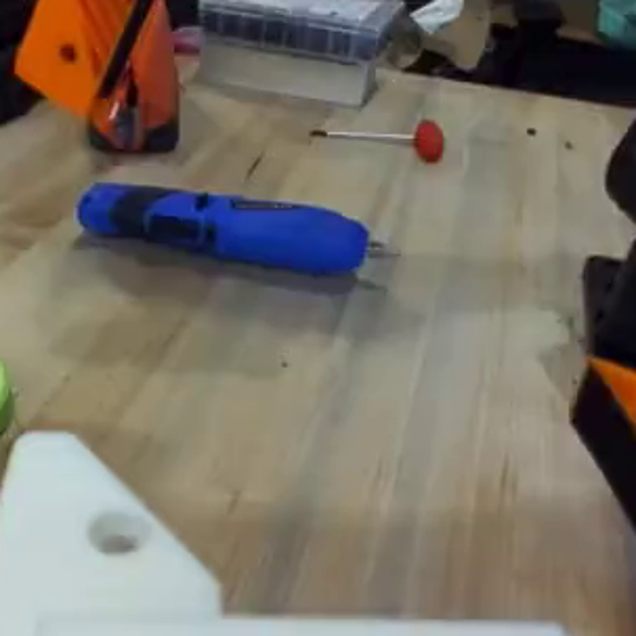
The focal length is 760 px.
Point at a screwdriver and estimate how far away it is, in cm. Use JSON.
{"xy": [269, 234], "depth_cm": 51.4}
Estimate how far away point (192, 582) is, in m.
0.122
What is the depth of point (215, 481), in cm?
37.9
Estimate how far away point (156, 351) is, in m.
0.460
